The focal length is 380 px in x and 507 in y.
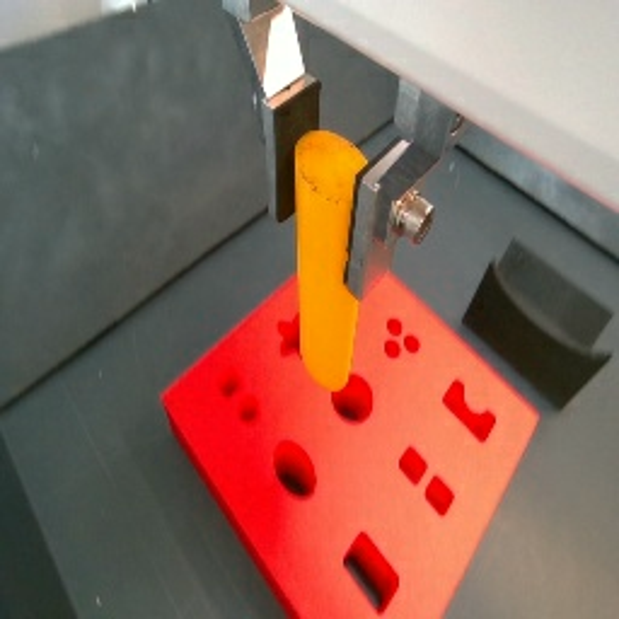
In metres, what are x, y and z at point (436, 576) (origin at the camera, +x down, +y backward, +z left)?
(0.137, -0.259, -0.092)

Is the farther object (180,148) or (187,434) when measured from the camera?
(180,148)

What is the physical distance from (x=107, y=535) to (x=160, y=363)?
12.3cm

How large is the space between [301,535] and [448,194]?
1.398 ft

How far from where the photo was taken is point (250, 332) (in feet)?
1.125

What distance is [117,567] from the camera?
0.290 m

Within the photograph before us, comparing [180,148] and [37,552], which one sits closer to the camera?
[37,552]

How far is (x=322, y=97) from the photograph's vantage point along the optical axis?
53.4 cm

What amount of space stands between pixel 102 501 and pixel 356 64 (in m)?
0.529

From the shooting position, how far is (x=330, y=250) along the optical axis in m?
0.145

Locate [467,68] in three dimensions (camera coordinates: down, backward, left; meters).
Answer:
(-0.031, -0.065, -0.028)

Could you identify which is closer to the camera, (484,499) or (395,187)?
(395,187)

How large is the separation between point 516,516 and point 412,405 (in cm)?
12.3

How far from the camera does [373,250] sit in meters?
0.128

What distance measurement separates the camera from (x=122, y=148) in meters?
0.385

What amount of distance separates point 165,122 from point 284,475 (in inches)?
11.97

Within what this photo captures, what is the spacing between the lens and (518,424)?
31.9 centimetres

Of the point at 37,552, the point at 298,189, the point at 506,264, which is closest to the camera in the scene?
the point at 298,189

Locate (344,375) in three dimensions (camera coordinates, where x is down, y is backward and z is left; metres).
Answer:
(0.027, -0.211, -0.023)

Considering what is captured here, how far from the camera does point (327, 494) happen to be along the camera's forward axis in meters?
0.280

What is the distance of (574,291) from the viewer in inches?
16.76

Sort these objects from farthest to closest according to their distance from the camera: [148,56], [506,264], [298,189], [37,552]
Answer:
[506,264]
[148,56]
[37,552]
[298,189]

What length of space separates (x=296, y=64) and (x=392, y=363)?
241 millimetres
